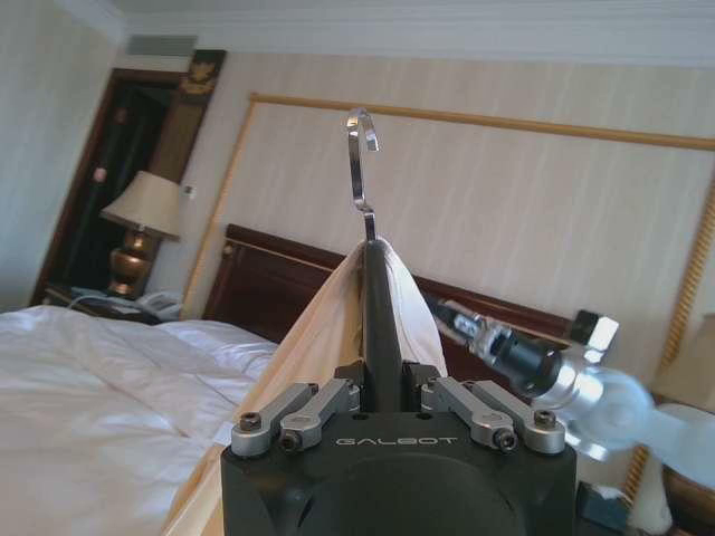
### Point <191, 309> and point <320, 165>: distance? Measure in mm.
Measured in 3D, the distance from point <191, 309> to point <320, 165> is 1115 mm.

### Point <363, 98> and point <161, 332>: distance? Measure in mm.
Measured in 3D, the distance from point <363, 98> to point <161, 332> is 1541 mm.

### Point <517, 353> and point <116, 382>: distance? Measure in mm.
Measured in 3D, the distance from point <517, 353> to point <116, 382> is 1119 mm.

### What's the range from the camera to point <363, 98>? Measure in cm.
Point <363, 98> sits 234.5 cm from the camera.

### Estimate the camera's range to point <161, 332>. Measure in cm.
From where the picture was taken, point <161, 332> is about 178.4 cm away.

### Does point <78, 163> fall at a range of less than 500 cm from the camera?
Yep

